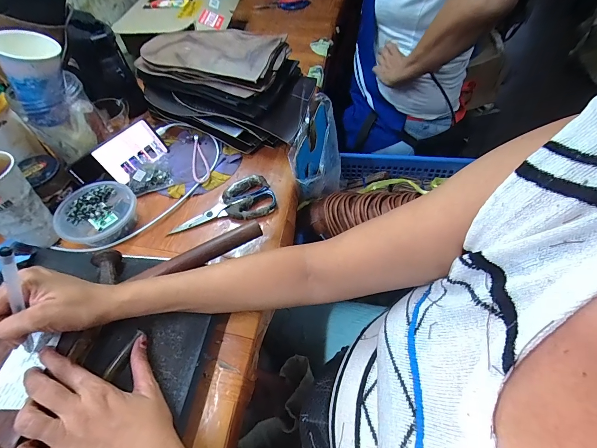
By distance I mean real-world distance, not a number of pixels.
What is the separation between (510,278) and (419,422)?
13.2 centimetres

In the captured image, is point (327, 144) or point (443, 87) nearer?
point (327, 144)

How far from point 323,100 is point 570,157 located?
1.571 ft

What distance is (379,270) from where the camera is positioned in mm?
308

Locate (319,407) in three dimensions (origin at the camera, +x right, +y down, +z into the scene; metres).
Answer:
(0.027, 0.241, 0.400)

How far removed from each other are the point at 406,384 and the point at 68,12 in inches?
29.65

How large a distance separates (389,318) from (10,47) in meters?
0.608

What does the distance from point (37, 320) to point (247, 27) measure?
1.084 meters

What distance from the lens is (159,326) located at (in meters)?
0.373

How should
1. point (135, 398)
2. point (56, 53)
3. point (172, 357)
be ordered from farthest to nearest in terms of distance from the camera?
point (56, 53) → point (172, 357) → point (135, 398)

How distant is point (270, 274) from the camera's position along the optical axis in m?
0.358

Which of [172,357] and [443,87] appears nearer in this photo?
[172,357]

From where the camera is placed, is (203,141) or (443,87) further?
(443,87)

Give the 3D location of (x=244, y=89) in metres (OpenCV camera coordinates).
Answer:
(-0.095, -0.237, 0.538)

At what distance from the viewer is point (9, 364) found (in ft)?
1.027

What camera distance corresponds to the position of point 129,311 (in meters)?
0.325

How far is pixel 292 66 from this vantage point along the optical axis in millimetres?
607

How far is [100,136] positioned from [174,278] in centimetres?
38.4

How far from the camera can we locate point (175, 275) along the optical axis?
35.1cm

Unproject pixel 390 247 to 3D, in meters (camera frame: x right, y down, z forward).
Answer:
(0.088, 0.022, 0.291)

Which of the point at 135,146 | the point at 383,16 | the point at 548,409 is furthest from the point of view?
the point at 383,16

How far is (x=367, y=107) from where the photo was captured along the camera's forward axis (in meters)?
0.884

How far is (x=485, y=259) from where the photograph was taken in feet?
0.692
